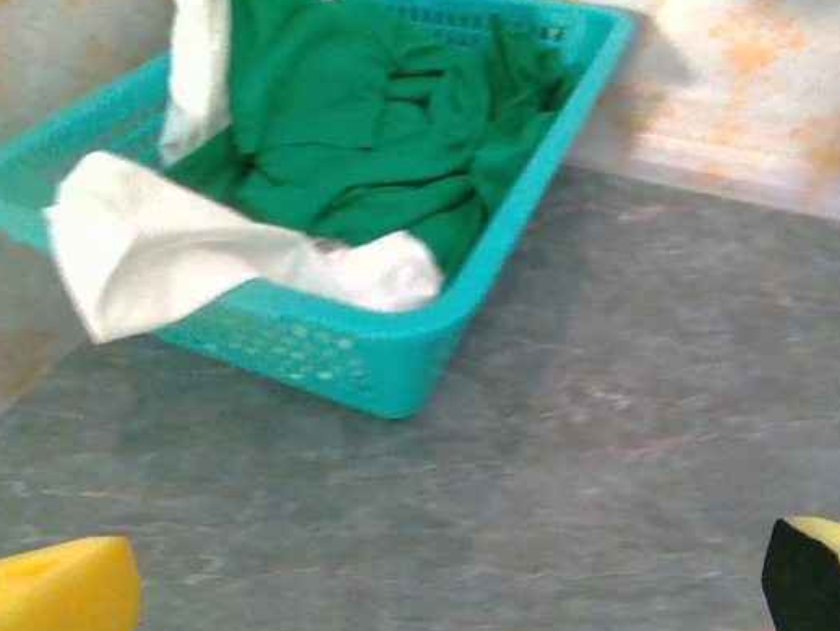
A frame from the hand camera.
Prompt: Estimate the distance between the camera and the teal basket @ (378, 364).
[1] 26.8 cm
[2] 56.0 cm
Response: 1

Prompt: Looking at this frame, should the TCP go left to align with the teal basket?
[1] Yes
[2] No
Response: 1

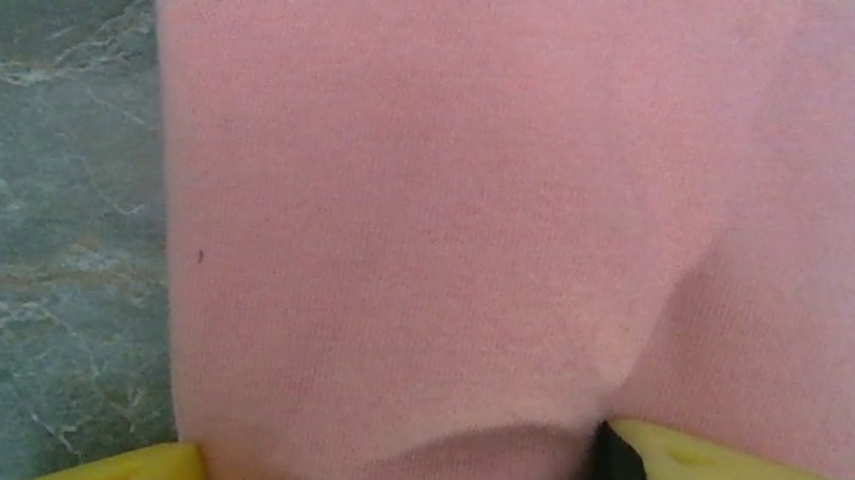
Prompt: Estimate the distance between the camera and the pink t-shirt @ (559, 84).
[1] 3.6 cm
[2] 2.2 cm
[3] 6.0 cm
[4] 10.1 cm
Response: 4

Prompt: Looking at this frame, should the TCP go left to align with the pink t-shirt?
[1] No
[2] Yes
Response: 1

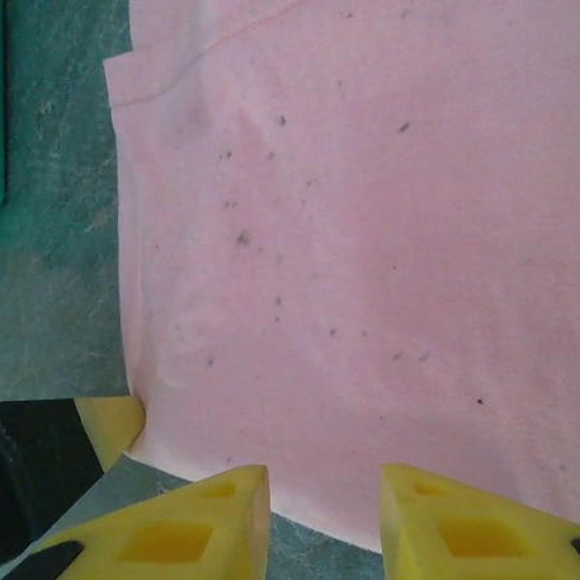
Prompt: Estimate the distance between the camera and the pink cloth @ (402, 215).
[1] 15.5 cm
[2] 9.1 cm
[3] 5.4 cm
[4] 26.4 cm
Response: 1

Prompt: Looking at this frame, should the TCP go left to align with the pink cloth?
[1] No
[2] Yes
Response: 1

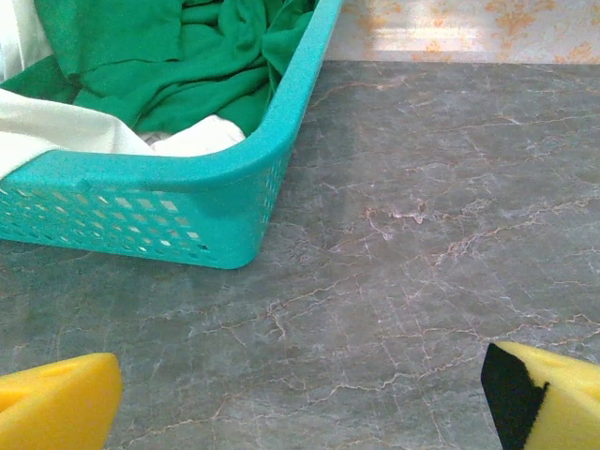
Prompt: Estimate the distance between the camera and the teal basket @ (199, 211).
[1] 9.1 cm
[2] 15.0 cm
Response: 2

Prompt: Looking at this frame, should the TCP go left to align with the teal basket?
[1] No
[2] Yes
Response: 2

